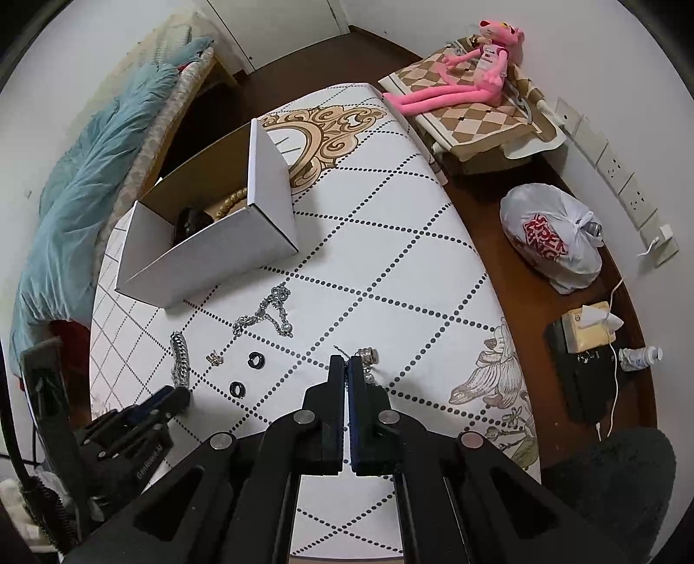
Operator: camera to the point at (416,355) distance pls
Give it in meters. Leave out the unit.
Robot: 0.166
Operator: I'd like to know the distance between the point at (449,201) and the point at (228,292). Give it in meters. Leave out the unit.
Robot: 0.207
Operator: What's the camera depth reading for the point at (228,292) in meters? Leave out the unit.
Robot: 0.228
